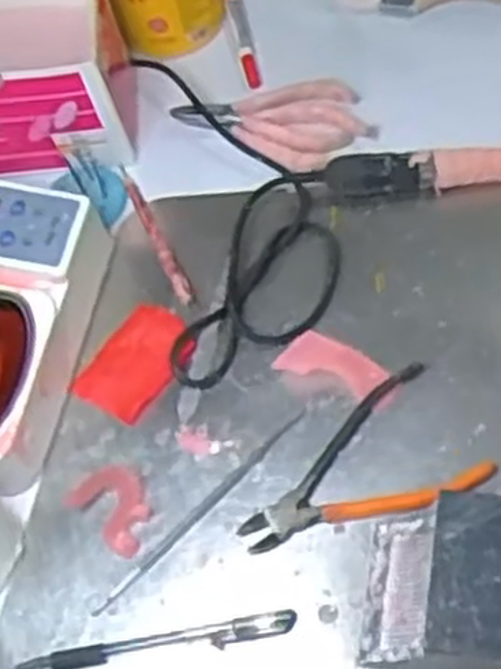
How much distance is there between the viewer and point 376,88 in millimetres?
733

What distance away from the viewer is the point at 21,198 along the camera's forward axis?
0.642 meters

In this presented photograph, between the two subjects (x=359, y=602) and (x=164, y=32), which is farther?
(x=164, y=32)

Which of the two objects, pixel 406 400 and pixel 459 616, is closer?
pixel 459 616

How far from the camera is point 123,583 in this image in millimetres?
584

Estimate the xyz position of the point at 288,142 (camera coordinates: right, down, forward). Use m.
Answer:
(0.028, -0.137, 0.706)

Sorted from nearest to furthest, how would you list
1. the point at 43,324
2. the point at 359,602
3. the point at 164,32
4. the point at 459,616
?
1. the point at 459,616
2. the point at 359,602
3. the point at 43,324
4. the point at 164,32

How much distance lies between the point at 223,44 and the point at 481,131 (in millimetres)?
206

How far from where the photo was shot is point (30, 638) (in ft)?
1.912

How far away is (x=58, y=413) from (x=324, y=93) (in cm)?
30.3

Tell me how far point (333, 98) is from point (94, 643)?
0.411 meters

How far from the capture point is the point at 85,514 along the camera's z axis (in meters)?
0.599

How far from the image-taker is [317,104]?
721 millimetres

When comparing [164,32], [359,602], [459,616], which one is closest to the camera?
[459,616]

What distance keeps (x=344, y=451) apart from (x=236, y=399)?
7.9 cm

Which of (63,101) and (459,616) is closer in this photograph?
(459,616)

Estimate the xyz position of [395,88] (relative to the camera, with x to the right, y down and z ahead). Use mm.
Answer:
(109, -185, 734)

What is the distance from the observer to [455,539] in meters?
0.490

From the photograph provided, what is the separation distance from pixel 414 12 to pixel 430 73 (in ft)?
0.165

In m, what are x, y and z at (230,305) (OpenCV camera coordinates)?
(-0.013, -0.019, 0.664)

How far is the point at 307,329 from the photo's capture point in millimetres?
642

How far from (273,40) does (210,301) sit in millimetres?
224

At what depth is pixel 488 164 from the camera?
66.4 cm
